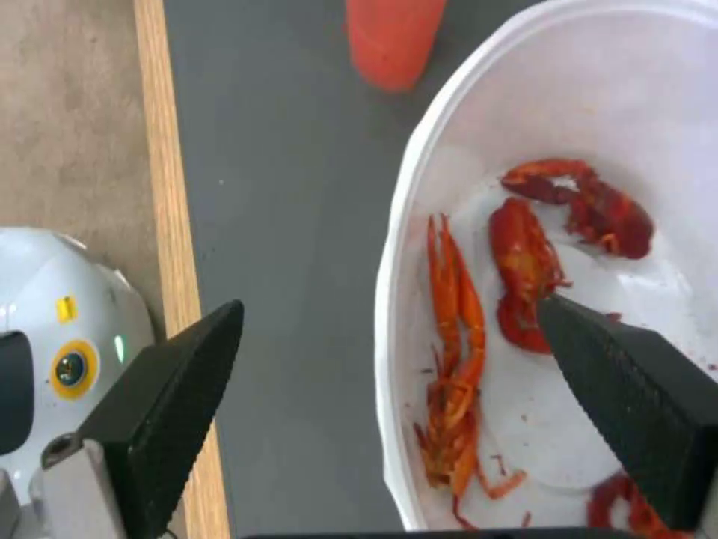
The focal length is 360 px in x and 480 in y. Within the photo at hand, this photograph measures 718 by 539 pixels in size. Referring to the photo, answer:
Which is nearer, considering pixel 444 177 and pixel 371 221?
pixel 444 177

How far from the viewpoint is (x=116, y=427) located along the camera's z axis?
7.0 centimetres

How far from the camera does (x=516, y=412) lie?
213mm

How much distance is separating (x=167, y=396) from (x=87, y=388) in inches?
32.02

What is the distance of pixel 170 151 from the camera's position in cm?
24.0

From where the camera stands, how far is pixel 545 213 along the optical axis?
0.759 ft

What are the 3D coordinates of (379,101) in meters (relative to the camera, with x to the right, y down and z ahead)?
(0.014, -0.086, 0.248)

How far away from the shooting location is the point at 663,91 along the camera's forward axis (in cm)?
18.1

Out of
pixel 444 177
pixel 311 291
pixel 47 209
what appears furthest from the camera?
pixel 47 209

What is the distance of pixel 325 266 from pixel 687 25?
19.7 cm

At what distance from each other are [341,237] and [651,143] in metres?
0.179

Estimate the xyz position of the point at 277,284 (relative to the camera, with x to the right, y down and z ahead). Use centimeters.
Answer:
(-5.1, 0.7, 22.3)

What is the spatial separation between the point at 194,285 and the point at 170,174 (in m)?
0.061

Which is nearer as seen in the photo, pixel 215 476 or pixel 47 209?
pixel 215 476

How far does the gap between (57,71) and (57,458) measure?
1446 mm

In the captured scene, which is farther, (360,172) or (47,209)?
(47,209)

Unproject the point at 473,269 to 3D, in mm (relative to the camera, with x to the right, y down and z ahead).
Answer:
(71, 1, 228)

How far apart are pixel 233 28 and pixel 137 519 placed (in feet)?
0.822

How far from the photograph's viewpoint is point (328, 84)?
249mm

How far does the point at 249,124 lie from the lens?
242 millimetres

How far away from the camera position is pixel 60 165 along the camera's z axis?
1059mm

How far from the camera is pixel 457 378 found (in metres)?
0.202

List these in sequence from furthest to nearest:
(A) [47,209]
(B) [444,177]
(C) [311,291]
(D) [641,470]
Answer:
(A) [47,209] → (C) [311,291] → (B) [444,177] → (D) [641,470]
